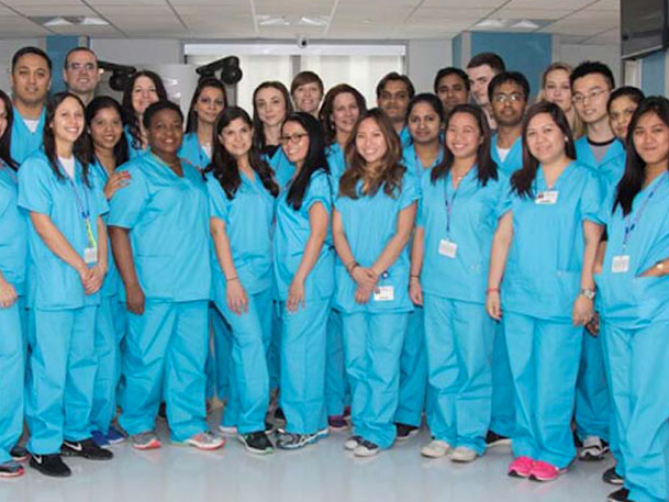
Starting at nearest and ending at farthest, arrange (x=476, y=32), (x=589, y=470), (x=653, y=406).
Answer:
(x=653, y=406), (x=589, y=470), (x=476, y=32)

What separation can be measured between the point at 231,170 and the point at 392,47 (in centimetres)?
786

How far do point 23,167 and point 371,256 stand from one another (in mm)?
1496

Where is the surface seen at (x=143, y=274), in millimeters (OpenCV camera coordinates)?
(-838, 101, 4032)

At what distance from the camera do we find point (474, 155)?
3.92 meters

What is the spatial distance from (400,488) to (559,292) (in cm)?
99

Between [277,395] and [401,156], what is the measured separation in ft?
5.08

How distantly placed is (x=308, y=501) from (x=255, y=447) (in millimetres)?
659

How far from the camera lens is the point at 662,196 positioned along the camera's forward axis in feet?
10.7

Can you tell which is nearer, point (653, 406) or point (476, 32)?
point (653, 406)

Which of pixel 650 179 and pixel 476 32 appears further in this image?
pixel 476 32

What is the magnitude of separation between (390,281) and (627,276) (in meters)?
1.09

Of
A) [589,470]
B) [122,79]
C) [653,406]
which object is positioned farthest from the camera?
[122,79]

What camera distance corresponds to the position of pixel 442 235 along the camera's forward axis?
3948mm

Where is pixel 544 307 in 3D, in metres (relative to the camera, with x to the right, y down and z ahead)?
(0.83, 0.22, 3.65)

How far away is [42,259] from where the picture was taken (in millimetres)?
3677

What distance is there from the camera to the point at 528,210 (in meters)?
3.69

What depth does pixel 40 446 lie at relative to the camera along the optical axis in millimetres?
3786

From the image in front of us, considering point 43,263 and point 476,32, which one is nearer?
point 43,263

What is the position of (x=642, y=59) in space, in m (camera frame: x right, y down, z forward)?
(1.93, -1.20, 5.87)

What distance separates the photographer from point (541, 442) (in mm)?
3773

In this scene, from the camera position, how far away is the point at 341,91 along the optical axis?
14.6 feet

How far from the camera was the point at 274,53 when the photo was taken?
1142 centimetres
